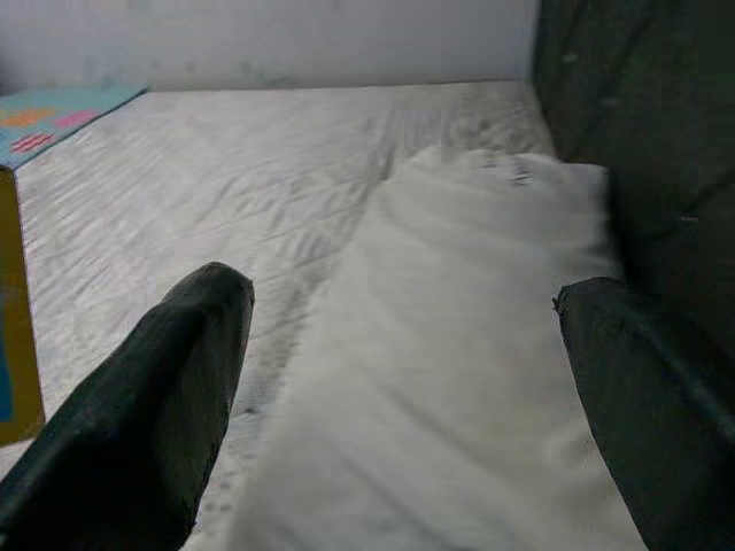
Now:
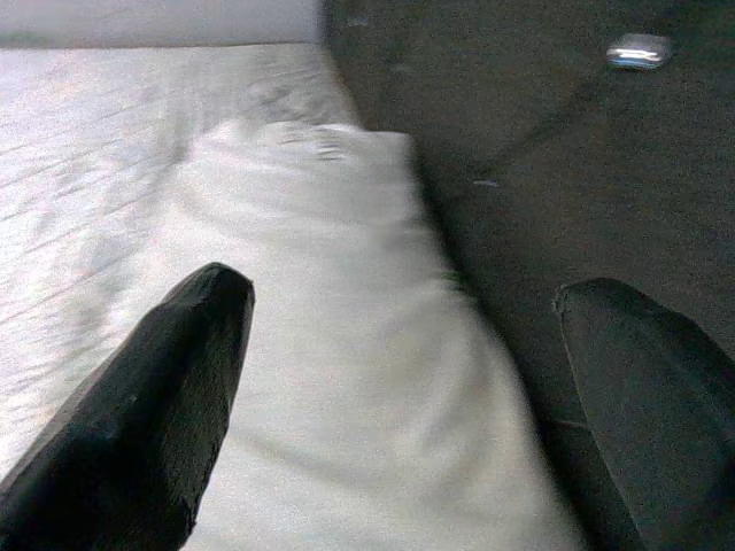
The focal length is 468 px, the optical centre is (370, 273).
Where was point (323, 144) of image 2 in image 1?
[516, 170]
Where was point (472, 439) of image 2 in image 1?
hidden
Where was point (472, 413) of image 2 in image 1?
hidden
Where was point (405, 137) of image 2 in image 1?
[601, 169]
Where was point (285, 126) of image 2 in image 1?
[482, 154]
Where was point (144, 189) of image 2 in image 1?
[353, 201]
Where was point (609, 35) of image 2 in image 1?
out of view
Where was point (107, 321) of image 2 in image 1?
[306, 303]
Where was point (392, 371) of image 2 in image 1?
[550, 380]
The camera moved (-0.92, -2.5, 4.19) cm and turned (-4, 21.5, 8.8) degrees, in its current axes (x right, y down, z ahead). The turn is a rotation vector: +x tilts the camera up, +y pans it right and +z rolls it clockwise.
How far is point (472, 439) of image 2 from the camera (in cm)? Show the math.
Same point in image 1: hidden, so can't triangulate
Depth by eye ≈ 28.6 cm
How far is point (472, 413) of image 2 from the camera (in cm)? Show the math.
Same point in image 1: hidden, so can't triangulate
Depth by eye ≈ 29.9 cm
